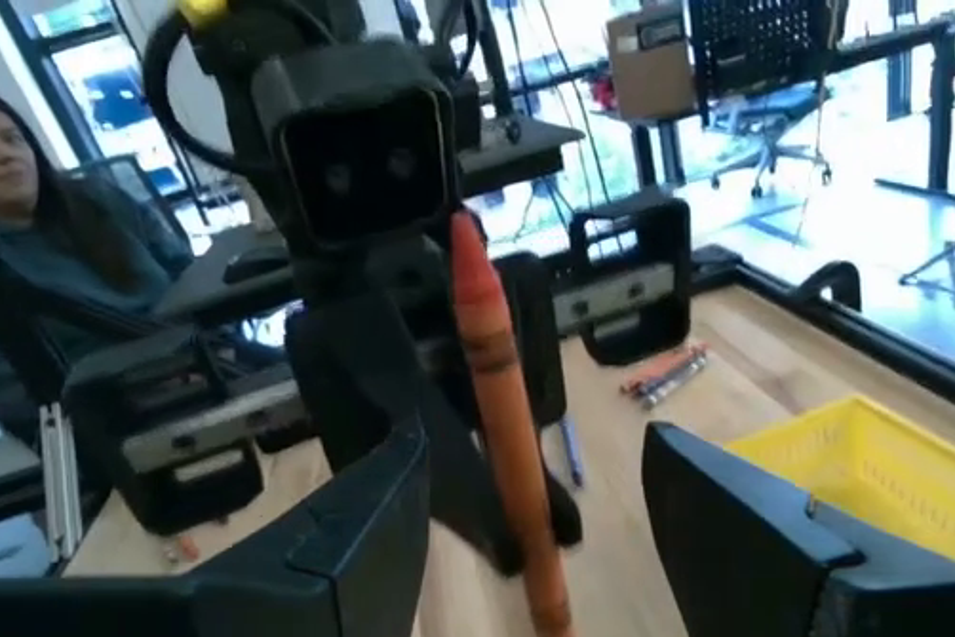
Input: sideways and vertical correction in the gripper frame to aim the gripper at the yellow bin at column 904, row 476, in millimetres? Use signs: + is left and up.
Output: -237, -147
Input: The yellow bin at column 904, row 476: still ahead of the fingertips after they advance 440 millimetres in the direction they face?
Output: No.
